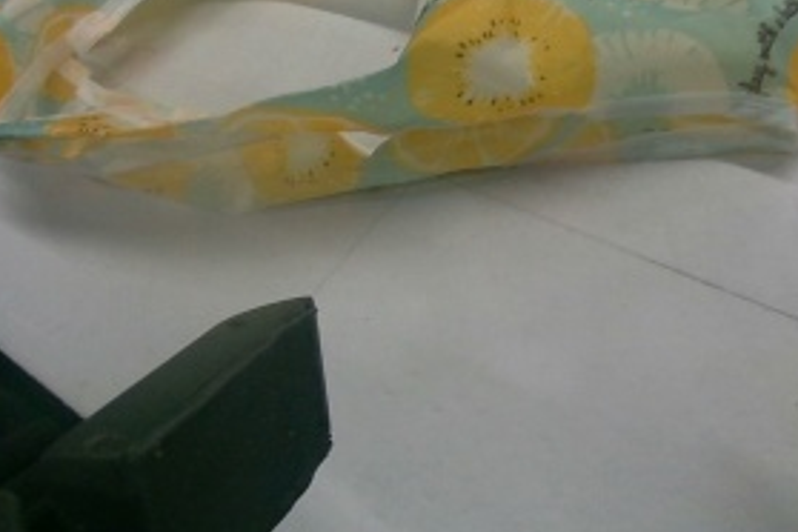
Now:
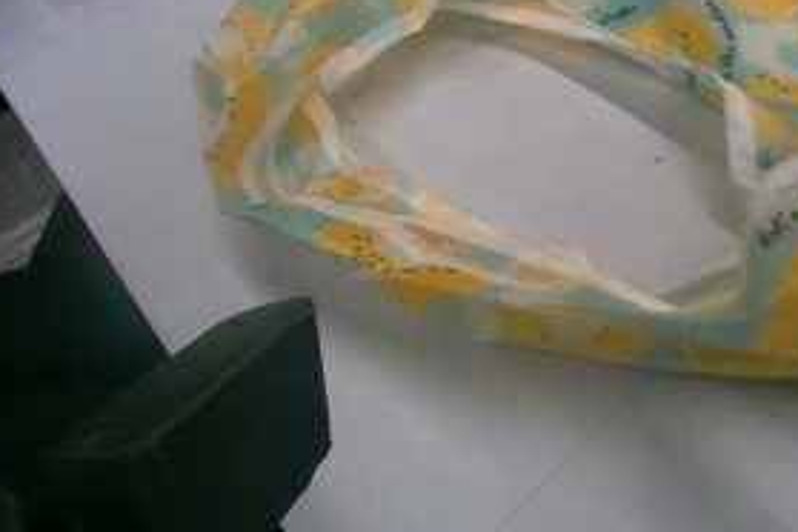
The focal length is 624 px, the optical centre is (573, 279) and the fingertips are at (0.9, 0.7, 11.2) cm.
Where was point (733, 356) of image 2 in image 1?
[431, 139]
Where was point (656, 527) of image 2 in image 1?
[406, 304]
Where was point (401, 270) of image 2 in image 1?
[124, 131]
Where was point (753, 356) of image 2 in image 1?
[446, 134]
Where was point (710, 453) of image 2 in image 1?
[447, 239]
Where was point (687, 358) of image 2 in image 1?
[402, 157]
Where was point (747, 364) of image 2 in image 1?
[454, 152]
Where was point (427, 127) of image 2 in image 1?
[187, 72]
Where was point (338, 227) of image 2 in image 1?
[68, 118]
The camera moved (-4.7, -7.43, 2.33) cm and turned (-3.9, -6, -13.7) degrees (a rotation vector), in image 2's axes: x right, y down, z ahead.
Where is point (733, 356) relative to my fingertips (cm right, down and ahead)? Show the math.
Match in image 1: (431, 139)
Lens distortion: small
With the camera's turn undone = (431, 139) rotated by (3.9, 6, 13.7) degrees = (538, 74)
Shift in y = 74 - 356 = -282 px
Pixels from centre = 74 - 279 = -205 px
Depth = (focal length · move down - pixels from centre · move ahead) / shift = (624 · (-7.43) - (-205) · 2.33) / (-282) = (-4636.32 - (-477.65)) / (-282) = -4158.67 / (-282) = 14.7 cm
Right of the camera = (x - centre x) · depth / focal length = (733 - 573) · 14.7 / 624 = 3.8 cm
Down from the camera = (y - centre y) · depth / focal length = (356 - 279) · 14.7 / 624 = 1.8 cm
From the fingertips = (right, down, depth) - fingertips = (3.8, 1.8, 14.7) - (0.9, 0.7, 11.2) = (2.9, 1.1, 3.5) cm
Between the fingers? no
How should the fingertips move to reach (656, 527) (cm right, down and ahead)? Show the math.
Match in image 1: (406, 304)
Lens distortion: small
With the camera's turn undone = (406, 304) rotated by (3.9, 6, 13.7) degrees = (477, 230)
Shift in y = 230 - 527 = -297 px
Pixels from centre = 230 - 279 = -49 px
Depth = (focal length · move down - pixels from centre · move ahead) / shift = (624 · (-7.43) - (-49) · 2.33) / (-297) = (-4636.32 - (-114.17)) / (-297) = -4522.15 / (-297) = 15.2 cm
Right of the camera = (x - centre x) · depth / focal length = (656 - 573) · 15.2 / 624 = 2.0 cm
Down from the camera = (y - centre y) · depth / focal length = (527 - 279) · 15.2 / 624 = 6.0 cm
From the fingertips = (right, down, depth) - fingertips = (2.0, 6.0, 15.2) - (0.9, 0.7, 11.2) = (1.1, 5.3, 4.0) cm
Between the fingers? no
